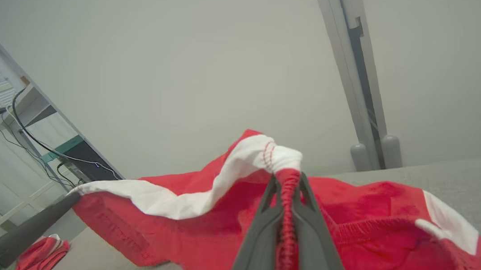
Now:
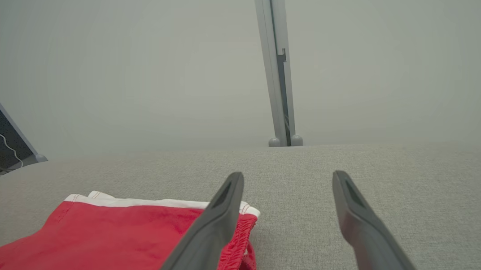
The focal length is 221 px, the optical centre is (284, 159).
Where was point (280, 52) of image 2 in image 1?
[352, 23]
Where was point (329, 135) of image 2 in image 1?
[442, 128]
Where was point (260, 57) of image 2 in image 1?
[324, 39]
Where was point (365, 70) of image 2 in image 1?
out of view
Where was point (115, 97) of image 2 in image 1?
[178, 124]
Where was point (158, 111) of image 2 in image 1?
[219, 131]
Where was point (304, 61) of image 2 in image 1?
[392, 25]
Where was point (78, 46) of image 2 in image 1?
[135, 80]
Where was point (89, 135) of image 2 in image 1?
[167, 164]
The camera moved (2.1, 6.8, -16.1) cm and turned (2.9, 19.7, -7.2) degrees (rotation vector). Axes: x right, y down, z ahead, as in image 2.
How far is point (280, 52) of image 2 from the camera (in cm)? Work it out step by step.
In image 1: (352, 23)
Lens distortion: small
Corrected for the turn = (352, 23) rotated by (-2.9, -19.7, 7.2) degrees = (288, 49)
Parallax in x = 288 - 280 = 8 px, too small to triangulate
Depth by eye ≈ 60.0 cm
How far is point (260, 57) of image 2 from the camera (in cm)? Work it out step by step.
In image 1: (324, 39)
Lens distortion: small
Corrected for the turn = (324, 39) rotated by (-2.9, -19.7, 7.2) degrees = (261, 56)
Parallax in x = 261 - 260 = 1 px, too small to triangulate
Depth by eye ≈ 60.2 cm
